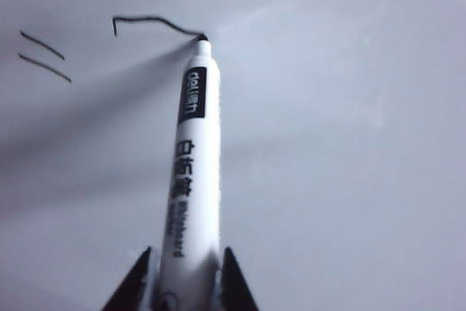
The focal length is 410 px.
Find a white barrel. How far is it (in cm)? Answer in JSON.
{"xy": [190, 255], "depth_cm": 9.9}
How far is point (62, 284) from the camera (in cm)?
33.0
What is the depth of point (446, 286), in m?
0.23
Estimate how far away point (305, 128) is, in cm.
19.5
